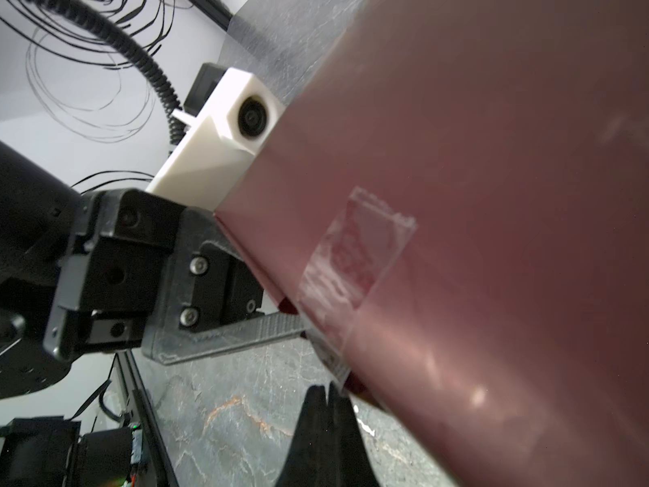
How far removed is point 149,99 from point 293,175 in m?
0.680

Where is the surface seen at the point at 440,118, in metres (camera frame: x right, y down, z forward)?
(0.028, -0.028, 0.065)

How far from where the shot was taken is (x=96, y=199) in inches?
4.36

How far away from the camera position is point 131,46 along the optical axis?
134 mm

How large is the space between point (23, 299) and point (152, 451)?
0.275 m

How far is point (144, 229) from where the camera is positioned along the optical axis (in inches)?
4.44

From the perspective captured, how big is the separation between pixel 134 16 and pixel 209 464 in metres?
0.759

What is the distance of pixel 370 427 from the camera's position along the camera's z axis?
0.517ft

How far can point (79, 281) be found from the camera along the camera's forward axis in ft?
0.342

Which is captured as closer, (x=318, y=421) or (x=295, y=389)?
(x=318, y=421)

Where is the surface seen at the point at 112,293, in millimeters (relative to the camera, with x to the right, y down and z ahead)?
(-86, 19, 110)

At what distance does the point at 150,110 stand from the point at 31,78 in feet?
0.591

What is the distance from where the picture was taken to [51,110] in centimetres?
50.3

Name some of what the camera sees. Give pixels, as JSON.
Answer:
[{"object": "glossy clear tape strip", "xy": [359, 270]}]

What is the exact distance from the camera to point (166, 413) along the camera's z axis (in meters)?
0.359

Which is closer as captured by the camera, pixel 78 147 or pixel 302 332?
pixel 302 332

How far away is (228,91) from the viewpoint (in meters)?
0.136

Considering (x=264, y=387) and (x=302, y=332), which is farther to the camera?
(x=264, y=387)
